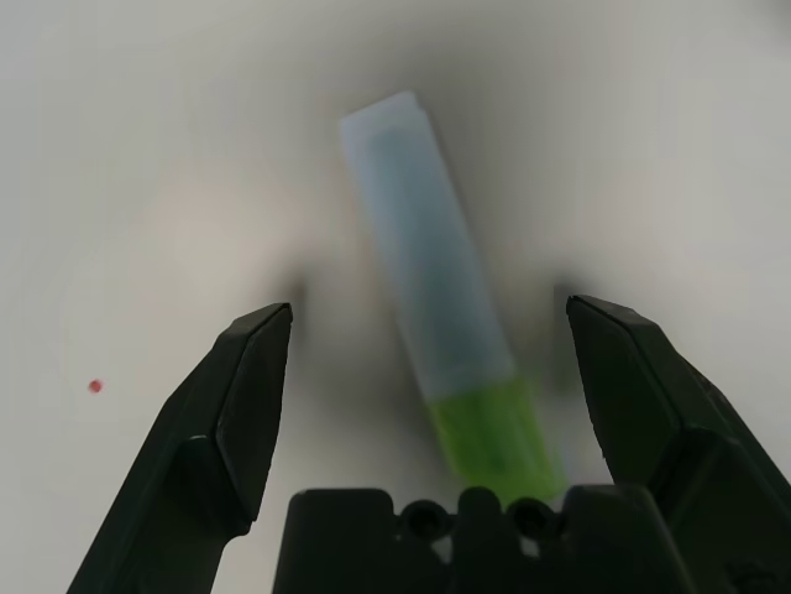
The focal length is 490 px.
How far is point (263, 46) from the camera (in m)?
0.135
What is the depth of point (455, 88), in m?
0.128
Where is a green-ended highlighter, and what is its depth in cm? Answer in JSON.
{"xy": [439, 284], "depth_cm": 13.3}
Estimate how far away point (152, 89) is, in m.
0.142
